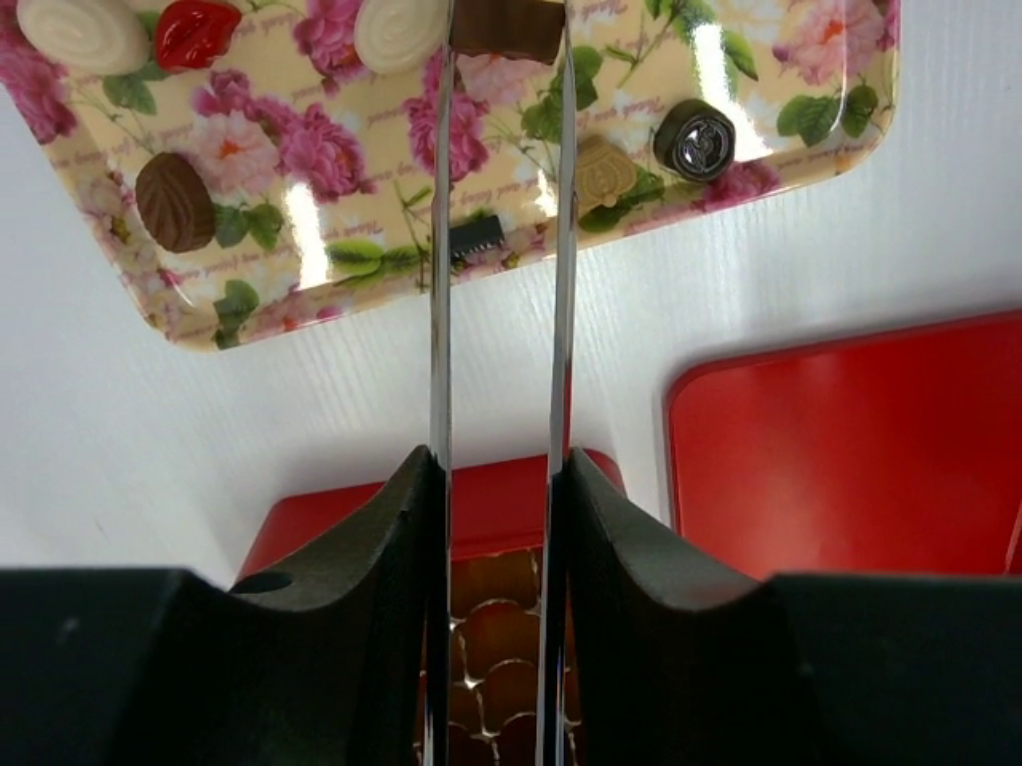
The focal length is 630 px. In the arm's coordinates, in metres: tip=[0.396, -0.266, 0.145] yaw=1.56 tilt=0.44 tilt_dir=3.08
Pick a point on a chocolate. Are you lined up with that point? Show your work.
Chocolate: pixel (176, 206)
Going straight down, the gripper lands at: (494, 298)
Offset right in the image ≈ -0.116 m
Offset up in the image ≈ 0.043 m
Image right, in the arm's axes = (cos(yaw), sin(yaw)) = (cos(1.56), sin(1.56)) = (0.011, 1.000)
Image up, in the arm's axes = (-sin(yaw), cos(yaw)) = (-1.000, 0.011)
Move = offset right × image right + offset up × image up = -0.116 × (0.011, 1.000) + 0.043 × (-1.000, 0.011) = (-0.044, -0.116) m
Goal = tip + move = (0.396, -0.266) + (-0.044, -0.116) = (0.352, -0.382) m
Length of the move = √((-0.044)² + (-0.116)²) = 0.124 m
Lined up (within 0.02 m)? 0.124 ≥ 0.02, so no
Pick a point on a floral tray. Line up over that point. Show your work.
Floral tray: pixel (310, 150)
Going straight down, the gripper lands at: (494, 298)
Offset right in the image ≈ -0.069 m
Offset up in the image ≈ 0.060 m
Image right, in the arm's axes = (cos(yaw), sin(yaw)) = (cos(1.56), sin(1.56)) = (0.011, 1.000)
Image up, in the arm's axes = (-sin(yaw), cos(yaw)) = (-1.000, 0.011)
Move = offset right × image right + offset up × image up = -0.069 × (0.011, 1.000) + 0.060 × (-1.000, 0.011) = (-0.061, -0.068) m
Goal = tip + move = (0.396, -0.266) + (-0.061, -0.068) = (0.335, -0.334) m
Length of the move = √((-0.061)² + (-0.068)²) = 0.091 m
Lined up to begin with (within 0.02 m)? 0.091 ≥ 0.02, so no
